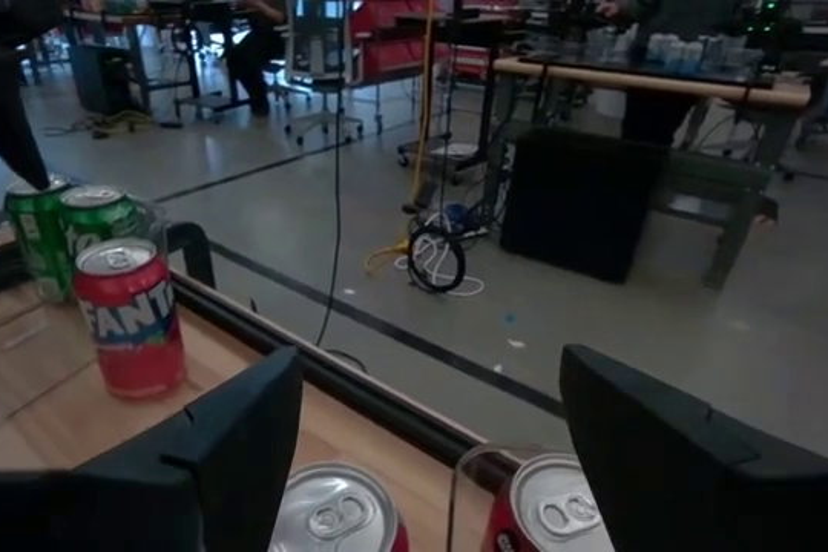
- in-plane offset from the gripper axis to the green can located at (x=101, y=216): left by 25.7 cm, down by 4.8 cm
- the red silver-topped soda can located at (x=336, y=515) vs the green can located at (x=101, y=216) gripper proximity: red silver-topped soda can
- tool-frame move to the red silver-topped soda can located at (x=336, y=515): left by 2.6 cm, down by 10.0 cm, forward by 5.6 cm
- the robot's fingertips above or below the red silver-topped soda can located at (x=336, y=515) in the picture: above
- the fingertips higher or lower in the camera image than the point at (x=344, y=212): lower
